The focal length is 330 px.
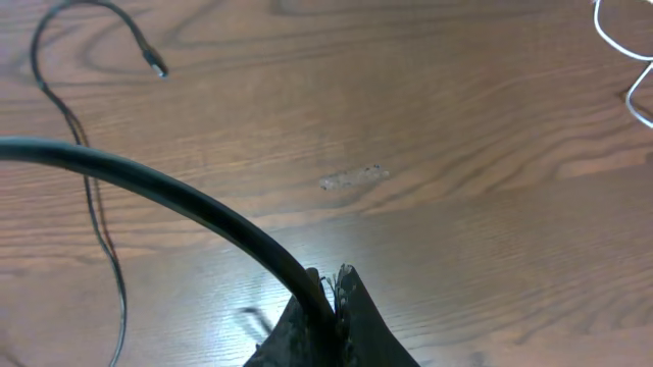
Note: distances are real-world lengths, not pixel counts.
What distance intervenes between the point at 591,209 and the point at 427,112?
0.710ft

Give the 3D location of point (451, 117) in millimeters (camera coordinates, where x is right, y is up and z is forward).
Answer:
(147, 74, 380)

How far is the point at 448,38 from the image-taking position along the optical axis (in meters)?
0.379

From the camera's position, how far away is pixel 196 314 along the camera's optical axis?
39.6cm

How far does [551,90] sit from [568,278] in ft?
0.710

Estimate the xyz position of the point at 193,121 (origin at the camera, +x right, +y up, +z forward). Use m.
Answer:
(-0.155, 0.072, 0.395)

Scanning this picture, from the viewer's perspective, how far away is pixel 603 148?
1.218 feet

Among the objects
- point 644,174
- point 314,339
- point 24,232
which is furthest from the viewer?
point 24,232

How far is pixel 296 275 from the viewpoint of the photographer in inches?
2.99

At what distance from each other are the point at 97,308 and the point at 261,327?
20.5 centimetres

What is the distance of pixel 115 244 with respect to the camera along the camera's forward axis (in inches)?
15.76

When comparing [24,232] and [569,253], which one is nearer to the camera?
[569,253]

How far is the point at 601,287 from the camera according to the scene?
1.223 ft

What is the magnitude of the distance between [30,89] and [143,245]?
23.9 centimetres

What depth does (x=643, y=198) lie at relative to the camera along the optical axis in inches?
14.55

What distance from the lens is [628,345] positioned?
0.373 m

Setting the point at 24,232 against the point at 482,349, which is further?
the point at 24,232
